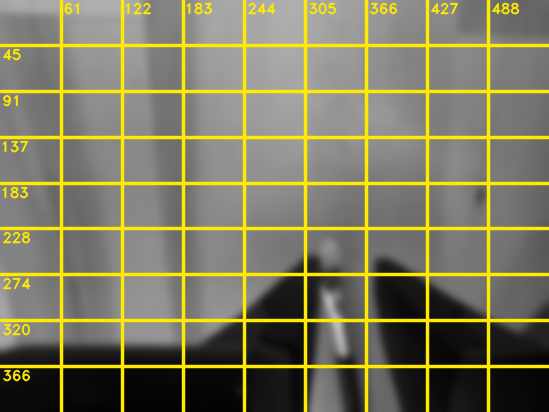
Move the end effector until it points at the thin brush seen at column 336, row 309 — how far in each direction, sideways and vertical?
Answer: 0.3 centimeters to the left / 1.7 centimeters down
